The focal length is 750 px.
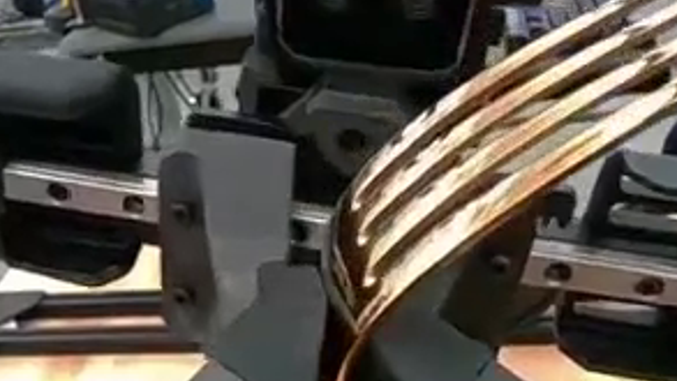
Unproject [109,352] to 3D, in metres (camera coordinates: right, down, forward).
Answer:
(-0.224, 0.158, 0.714)

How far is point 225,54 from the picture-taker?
90.8cm

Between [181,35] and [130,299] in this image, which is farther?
[181,35]

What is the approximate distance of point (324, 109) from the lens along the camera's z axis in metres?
0.180

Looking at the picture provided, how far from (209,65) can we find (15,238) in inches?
29.62

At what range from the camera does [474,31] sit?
0.568 feet

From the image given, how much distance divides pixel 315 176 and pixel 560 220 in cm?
6.0

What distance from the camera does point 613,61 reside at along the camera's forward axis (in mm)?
97

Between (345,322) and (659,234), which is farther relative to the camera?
(659,234)

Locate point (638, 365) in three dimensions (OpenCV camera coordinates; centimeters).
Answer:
(7.5, 4.4, 19.7)

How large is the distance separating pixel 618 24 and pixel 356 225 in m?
0.043

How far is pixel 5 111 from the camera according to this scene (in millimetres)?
171

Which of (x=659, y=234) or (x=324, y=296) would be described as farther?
(x=659, y=234)

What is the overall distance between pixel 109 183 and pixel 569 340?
125 millimetres

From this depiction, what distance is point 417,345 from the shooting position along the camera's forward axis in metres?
0.080

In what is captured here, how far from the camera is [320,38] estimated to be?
0.584 feet

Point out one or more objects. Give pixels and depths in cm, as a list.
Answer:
- gold fork (511, 139): 9.4 cm

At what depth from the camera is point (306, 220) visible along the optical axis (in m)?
0.184
